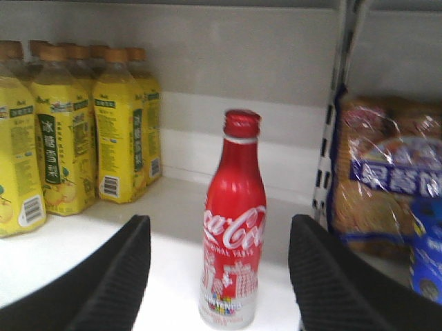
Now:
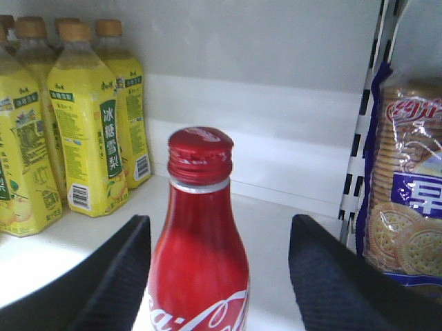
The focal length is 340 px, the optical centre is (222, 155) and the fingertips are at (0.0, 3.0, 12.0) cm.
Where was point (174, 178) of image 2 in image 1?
[227, 134]
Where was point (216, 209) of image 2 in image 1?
[250, 155]
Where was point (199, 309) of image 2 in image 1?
[241, 213]
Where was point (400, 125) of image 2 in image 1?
[354, 127]
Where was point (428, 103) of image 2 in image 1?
[371, 111]
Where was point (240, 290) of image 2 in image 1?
[263, 205]
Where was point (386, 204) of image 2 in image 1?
[346, 183]
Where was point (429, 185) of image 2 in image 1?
[374, 167]
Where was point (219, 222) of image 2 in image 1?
[251, 162]
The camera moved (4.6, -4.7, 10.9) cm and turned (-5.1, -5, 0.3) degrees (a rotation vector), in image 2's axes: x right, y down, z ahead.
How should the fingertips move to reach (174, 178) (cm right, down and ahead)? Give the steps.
Same point in image 1: (227, 134)
Lens distortion: small
With the camera's turn undone = (227, 134) rotated by (5.1, 5, -0.3) degrees = (257, 103)
Disparity in x = 257 - 174 = 83 px
Pixels from centre = 257 - 222 = 35 px
Depth = (focal length * move right - pixels from centre * move ahead) / disparity = (340 * 4.6 - 35 * 10.9) / 83 = (1564 - 381.5) / 83 = 1182.5 / 83 = 14.2 cm
Right of the camera = (x - centre x) * depth / focal length = (174 - 222) * 14.2 / 340 = -2.0 cm
Down from the camera = (y - centre y) * depth / focal length = (178 - 155) * 14.2 / 340 = 1.0 cm
From the fingertips = (right, down, depth) - fingertips = (-2.0, 1.0, 14.2) - (0.0, 3.0, 12.0) = (-2.0, -2.0, 2.2) cm
If I closed now, would that point be between the fingertips? no
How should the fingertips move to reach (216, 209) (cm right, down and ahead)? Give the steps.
Same point in image 1: (250, 155)
Lens distortion: small
With the camera's turn undone = (250, 155) rotated by (5.1, 5, -0.3) degrees = (280, 124)
Disparity in y = 124 - 209 = -85 px
Pixels from centre = 124 - 155 = -31 px
Depth = (focal length * move down - pixels from centre * move ahead) / disparity = (340 * (-4.7) - (-31) * 10.9) / (-85) = (-1598 - (-337.9)) / (-85) = -1260.1 / (-85) = 14.8 cm
Right of the camera = (x - centre x) * depth / focal length = (216 - 222) * 14.8 / 340 = -0.3 cm
Down from the camera = (y - centre y) * depth / focal length = (209 - 155) * 14.8 / 340 = 2.4 cm
From the fingertips = (right, down, depth) - fingertips = (-0.3, 2.4, 14.8) - (0.0, 3.0, 12.0) = (-0.3, -0.6, 2.8) cm
If I closed now, would that point be between the fingertips? no
